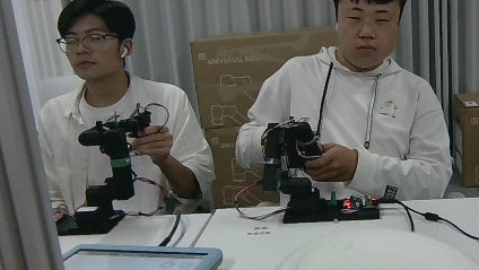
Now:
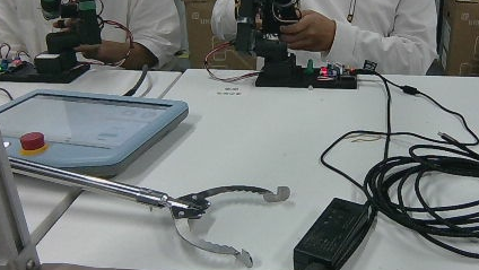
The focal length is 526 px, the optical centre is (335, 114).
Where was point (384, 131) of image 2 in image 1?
hidden
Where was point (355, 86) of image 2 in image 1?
[378, 216]
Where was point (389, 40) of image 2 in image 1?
[407, 163]
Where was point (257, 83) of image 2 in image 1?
[284, 219]
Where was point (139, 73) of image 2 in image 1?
[173, 218]
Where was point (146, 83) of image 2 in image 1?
[179, 228]
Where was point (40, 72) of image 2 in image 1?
[79, 225]
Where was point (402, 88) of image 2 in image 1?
[424, 215]
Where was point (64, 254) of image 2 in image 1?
out of view
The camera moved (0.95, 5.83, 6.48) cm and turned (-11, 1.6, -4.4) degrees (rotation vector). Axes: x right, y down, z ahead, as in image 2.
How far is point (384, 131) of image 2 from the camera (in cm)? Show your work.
Match in image 1: hidden, so can't triangulate
Depth by eye ≈ 85.4 cm
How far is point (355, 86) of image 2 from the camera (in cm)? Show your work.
Match in image 1: (378, 216)
Lens distortion: small
Corrected for the turn = (378, 216) rotated by (11, -1.6, 4.4) degrees = (359, 116)
Disparity in y = 116 - 86 = 30 px
Pixels from centre = 116 - 114 = 2 px
Depth = (focal length · move down - pixels from centre · move ahead) / disparity = (526 · 5.83 - 2 · 6.48) / 30 = (3066.58 - 12.96) / 30 = 3053.62 / 30 = 101.8 cm
